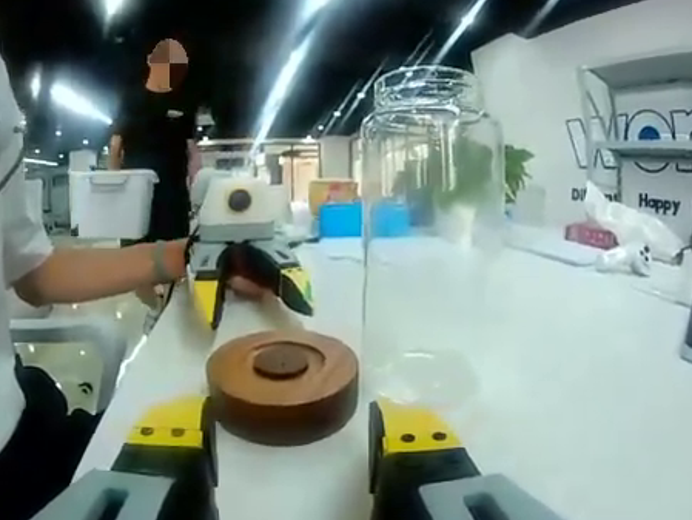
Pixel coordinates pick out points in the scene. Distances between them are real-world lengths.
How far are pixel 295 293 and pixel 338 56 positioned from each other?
4448mm

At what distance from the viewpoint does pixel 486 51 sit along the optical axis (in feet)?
9.596

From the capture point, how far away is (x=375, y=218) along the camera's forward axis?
159 millimetres

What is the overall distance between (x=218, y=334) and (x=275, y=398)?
0.133 meters

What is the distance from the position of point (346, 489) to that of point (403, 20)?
3950 mm

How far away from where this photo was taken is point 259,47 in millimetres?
3302

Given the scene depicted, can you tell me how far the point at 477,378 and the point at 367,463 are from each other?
0.096 m

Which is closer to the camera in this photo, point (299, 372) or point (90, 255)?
point (299, 372)

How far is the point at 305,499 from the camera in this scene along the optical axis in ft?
0.316

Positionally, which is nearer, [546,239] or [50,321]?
[50,321]

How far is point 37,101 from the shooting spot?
268.7 cm

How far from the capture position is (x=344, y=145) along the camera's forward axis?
537.0 cm

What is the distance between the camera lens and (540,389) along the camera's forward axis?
0.531 feet

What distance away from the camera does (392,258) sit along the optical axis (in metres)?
0.159

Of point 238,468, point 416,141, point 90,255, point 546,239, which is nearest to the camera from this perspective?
point 238,468

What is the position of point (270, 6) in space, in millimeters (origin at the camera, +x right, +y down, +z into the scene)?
(-670, -2525, 2503)

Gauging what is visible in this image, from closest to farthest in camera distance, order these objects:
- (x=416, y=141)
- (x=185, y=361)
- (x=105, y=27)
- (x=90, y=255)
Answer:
(x=416, y=141), (x=185, y=361), (x=90, y=255), (x=105, y=27)

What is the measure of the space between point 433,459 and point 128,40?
13.994ft

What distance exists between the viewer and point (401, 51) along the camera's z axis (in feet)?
11.861

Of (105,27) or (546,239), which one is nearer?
(546,239)

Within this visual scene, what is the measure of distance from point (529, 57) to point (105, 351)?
3.762 m

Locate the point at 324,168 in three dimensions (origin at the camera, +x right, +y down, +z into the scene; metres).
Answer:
(-0.342, -1.514, 5.326)

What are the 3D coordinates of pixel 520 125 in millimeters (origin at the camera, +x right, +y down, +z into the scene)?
(1819, -1316, 2816)
